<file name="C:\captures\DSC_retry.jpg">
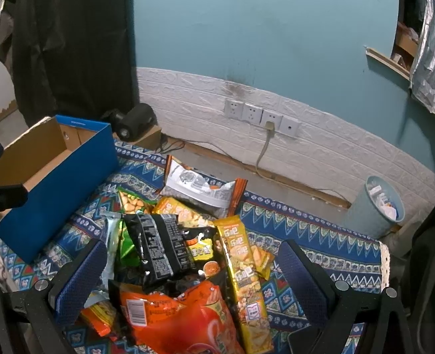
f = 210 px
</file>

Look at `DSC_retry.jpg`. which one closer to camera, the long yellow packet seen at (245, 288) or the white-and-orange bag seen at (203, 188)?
It's the long yellow packet.
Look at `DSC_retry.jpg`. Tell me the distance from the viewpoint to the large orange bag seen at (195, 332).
That's 157 mm.
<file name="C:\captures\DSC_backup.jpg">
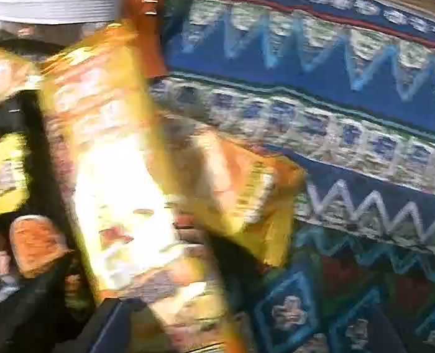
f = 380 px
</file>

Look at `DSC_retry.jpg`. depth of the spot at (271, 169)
1000 mm, roughly.
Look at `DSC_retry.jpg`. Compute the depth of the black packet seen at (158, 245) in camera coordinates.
The depth is 244 mm.
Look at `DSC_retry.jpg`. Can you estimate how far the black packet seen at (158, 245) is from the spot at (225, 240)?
Roughly 95 mm.
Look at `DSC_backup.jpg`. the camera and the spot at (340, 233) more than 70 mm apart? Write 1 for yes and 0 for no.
1
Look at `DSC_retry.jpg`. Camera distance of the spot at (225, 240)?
Approximately 285 mm.
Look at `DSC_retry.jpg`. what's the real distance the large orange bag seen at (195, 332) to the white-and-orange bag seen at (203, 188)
That's roughly 225 mm.
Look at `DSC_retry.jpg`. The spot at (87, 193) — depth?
The spot at (87, 193) sits about 357 mm away.
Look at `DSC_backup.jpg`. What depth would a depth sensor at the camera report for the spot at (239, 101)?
Depth: 192 mm.
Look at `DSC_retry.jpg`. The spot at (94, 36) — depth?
About 592 mm from the camera.
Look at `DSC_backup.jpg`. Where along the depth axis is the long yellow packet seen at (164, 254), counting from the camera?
Close to 121 mm.
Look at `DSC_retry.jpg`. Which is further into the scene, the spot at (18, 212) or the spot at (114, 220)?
Probably the spot at (114, 220).
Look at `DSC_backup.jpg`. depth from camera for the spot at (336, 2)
Depth: 190 mm.
